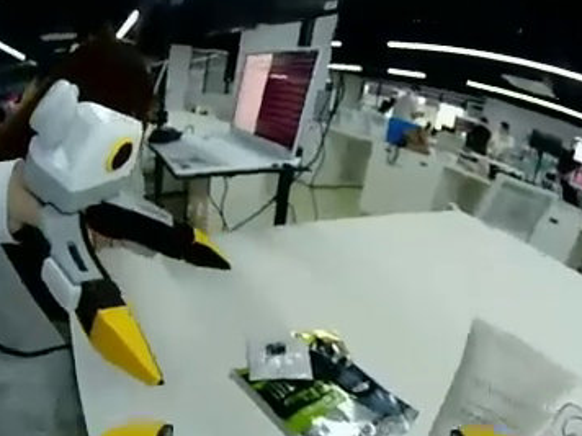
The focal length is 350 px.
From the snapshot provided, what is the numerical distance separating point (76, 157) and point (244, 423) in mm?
255

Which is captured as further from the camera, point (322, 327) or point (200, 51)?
point (200, 51)

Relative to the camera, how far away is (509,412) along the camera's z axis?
11.7 cm

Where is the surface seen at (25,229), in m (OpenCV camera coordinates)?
(-0.198, 0.000, 0.202)

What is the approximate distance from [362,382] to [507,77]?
19.060ft

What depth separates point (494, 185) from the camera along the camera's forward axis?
61.95 inches

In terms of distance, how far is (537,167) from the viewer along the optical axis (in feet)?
13.185

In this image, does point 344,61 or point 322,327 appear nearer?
point 322,327

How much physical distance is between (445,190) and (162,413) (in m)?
2.680

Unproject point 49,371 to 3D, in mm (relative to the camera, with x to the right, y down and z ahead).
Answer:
(-256, 148, 269)

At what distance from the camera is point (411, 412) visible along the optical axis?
0.942ft

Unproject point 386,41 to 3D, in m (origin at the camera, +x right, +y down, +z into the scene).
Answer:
(1.448, -2.846, 4.818)

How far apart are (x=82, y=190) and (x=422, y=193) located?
8.936 ft

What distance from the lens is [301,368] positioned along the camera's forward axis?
333 mm

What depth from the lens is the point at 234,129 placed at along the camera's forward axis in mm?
932

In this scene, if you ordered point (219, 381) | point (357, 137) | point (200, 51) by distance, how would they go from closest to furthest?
point (219, 381) → point (357, 137) → point (200, 51)

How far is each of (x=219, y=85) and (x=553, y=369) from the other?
5.171 meters

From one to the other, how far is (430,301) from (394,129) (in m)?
2.717

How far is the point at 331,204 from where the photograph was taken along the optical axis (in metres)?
3.452

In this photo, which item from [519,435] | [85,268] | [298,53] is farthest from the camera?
[298,53]

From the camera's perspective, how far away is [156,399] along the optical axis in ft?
0.901

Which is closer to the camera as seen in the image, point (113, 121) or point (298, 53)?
point (113, 121)

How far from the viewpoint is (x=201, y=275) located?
19.74 inches
